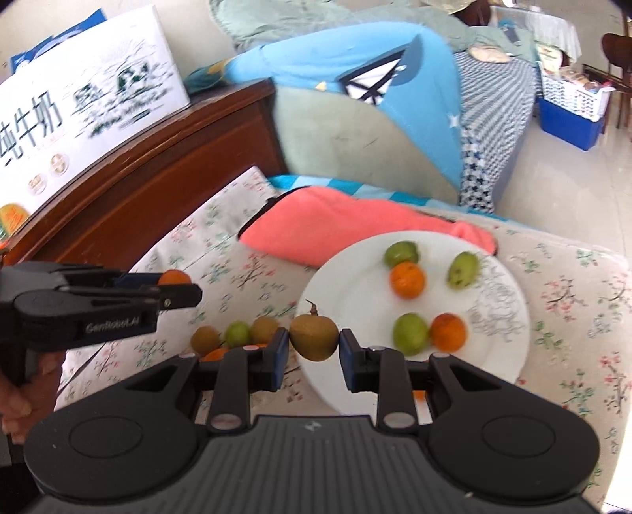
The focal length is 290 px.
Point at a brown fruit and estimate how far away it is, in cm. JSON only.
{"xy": [313, 336], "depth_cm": 13.4}
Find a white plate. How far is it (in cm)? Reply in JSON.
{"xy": [502, 356], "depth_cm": 18.8}
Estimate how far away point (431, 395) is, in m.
0.080
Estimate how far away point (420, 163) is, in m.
0.360
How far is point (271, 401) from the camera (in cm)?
22.3
